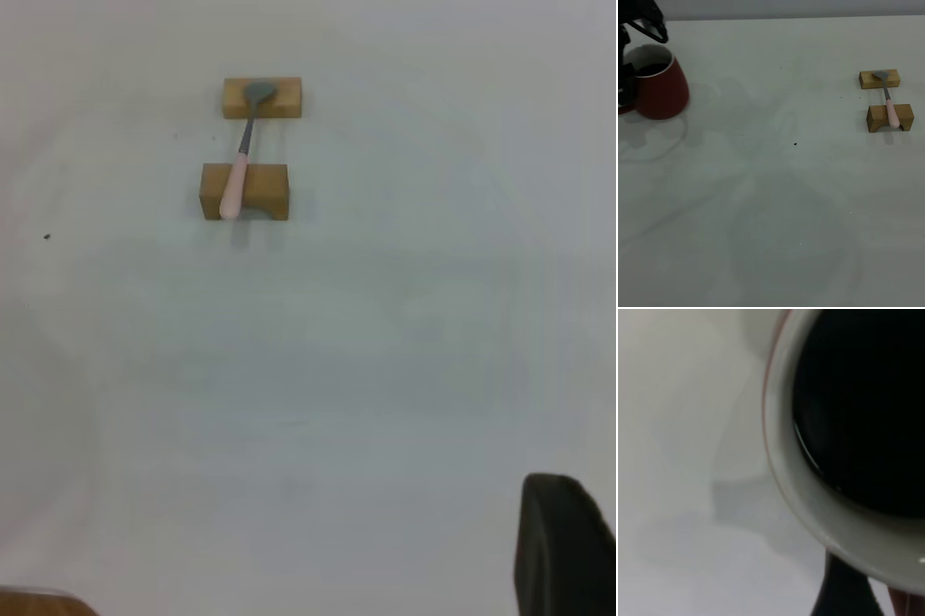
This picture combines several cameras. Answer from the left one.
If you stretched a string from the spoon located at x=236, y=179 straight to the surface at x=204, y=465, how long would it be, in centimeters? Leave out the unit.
19.5
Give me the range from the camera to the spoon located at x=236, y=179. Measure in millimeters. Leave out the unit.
540
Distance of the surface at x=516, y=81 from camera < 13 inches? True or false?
false
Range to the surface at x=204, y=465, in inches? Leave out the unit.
18.9
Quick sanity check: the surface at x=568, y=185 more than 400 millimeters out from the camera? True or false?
true
